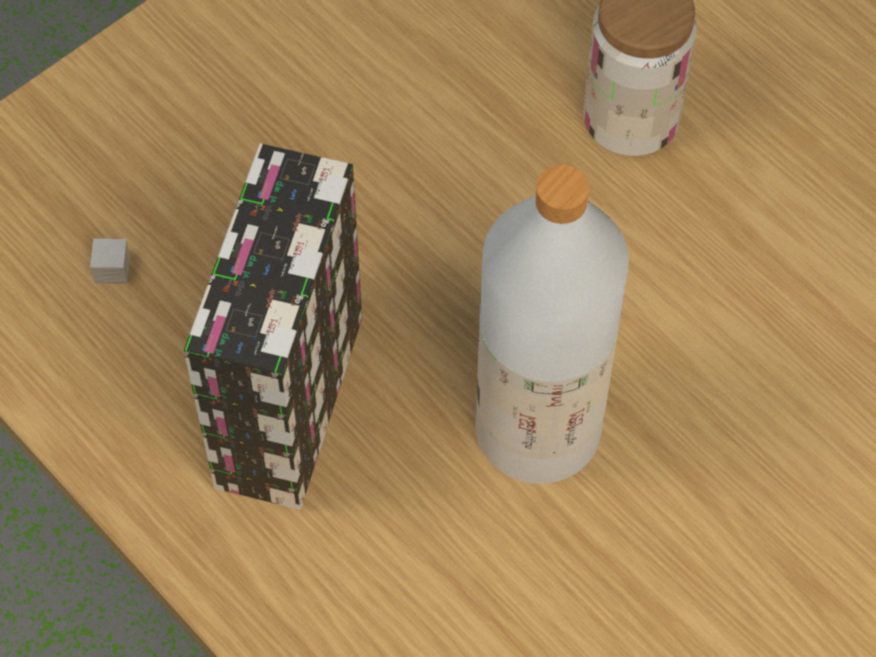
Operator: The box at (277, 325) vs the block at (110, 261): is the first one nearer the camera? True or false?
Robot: true
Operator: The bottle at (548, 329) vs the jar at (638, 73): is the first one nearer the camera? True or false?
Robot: true
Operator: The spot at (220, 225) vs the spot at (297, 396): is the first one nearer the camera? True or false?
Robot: false
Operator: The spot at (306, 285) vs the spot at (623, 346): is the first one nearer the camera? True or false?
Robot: true
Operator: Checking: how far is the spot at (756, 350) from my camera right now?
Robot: 1.49 metres
